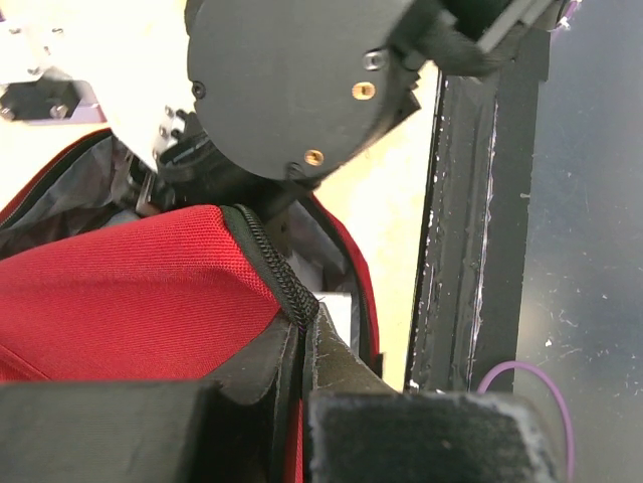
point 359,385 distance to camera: 7.4 centimetres
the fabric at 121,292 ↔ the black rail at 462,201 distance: 35.4 centimetres
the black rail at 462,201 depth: 41.8 centimetres
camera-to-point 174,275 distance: 13.8 centimetres
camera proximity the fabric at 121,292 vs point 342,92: point 342,92
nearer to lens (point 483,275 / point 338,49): point 338,49
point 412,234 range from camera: 40.8 centimetres
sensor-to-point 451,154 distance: 42.5 centimetres
